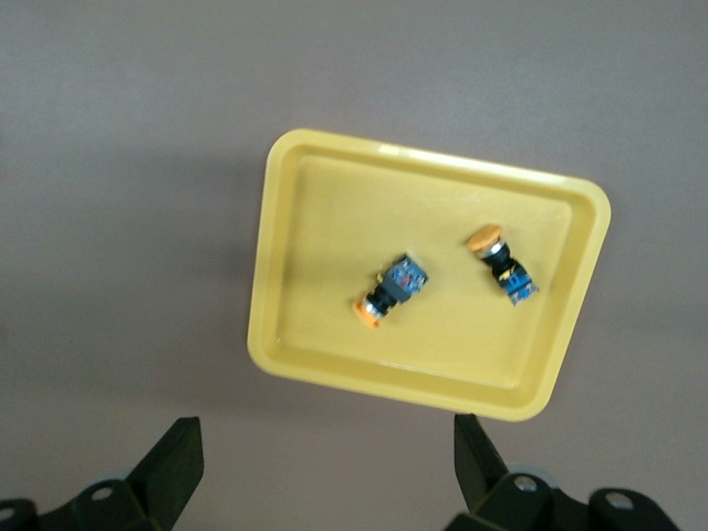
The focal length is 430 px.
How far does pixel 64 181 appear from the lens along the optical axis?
1.536ft

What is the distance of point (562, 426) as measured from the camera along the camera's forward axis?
0.490 m

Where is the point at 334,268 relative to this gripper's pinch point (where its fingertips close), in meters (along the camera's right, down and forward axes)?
(-0.013, -0.059, 0.303)

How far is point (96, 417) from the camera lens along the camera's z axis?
54.7 centimetres

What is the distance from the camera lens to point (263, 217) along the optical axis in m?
0.431

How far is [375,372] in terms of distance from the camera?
0.483 m

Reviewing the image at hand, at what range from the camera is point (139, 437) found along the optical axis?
1.799 feet

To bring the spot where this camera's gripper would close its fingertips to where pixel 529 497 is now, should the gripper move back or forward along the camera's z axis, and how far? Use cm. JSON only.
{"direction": "back", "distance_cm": 6.5}

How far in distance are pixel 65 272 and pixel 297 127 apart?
12.74 inches

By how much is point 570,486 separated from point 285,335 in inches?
15.18

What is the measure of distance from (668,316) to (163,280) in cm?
55.3

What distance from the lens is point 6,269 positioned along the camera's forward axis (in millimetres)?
503

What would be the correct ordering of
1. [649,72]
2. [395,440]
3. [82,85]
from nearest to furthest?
[649,72] < [82,85] < [395,440]

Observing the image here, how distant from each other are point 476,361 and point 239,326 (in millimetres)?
273

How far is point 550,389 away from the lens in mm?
454

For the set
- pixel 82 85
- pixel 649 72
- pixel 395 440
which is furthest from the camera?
pixel 395 440

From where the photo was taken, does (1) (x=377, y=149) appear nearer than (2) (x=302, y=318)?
Yes

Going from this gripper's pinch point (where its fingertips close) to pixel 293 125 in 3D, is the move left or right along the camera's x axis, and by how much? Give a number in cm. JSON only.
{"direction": "left", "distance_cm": 5.3}

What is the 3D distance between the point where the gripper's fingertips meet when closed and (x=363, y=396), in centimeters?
35.2

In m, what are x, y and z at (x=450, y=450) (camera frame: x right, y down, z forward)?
(0.113, 0.220, 0.512)

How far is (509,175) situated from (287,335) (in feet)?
0.963

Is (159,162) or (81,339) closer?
(159,162)

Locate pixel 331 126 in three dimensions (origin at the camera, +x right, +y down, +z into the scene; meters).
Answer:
(-0.025, -0.141, 0.428)

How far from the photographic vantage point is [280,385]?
1.673ft

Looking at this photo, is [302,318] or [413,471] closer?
[302,318]

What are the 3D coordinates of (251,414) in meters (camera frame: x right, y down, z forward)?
(-0.129, 0.180, 0.524)

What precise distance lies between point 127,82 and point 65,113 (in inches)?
3.11
